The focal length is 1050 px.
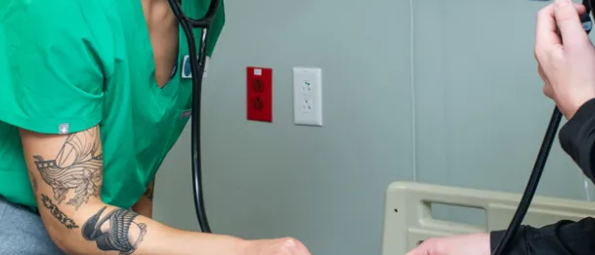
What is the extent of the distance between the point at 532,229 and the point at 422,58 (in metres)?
0.81

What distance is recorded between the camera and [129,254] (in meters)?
1.30

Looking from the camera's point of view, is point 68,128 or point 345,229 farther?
point 345,229

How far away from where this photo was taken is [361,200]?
2095 millimetres

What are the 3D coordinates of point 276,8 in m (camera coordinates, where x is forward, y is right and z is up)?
(2.15, -0.04, 0.24)

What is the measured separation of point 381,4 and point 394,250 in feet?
1.64

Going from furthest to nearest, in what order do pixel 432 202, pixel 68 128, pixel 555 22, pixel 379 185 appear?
pixel 379 185 → pixel 432 202 → pixel 68 128 → pixel 555 22

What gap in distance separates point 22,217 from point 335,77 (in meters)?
0.82

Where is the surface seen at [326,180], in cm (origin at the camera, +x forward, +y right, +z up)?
(213, 6, -11)

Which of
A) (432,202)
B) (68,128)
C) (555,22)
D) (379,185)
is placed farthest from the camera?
(379,185)

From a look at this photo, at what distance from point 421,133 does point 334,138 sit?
0.20 m

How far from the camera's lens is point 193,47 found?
141cm

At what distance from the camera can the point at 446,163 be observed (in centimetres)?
198

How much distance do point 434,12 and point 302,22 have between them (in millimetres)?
295

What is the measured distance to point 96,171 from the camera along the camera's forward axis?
1.30m

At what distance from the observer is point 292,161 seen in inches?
85.6

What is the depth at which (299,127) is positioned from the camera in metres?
2.16

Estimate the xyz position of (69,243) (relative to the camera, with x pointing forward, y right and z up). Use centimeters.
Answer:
(132, -27, -14)

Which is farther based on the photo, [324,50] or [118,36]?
[324,50]

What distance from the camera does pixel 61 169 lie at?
128 centimetres

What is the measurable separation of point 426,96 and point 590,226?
843 millimetres

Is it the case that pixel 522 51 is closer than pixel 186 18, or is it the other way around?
pixel 186 18

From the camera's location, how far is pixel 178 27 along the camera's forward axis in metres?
1.48
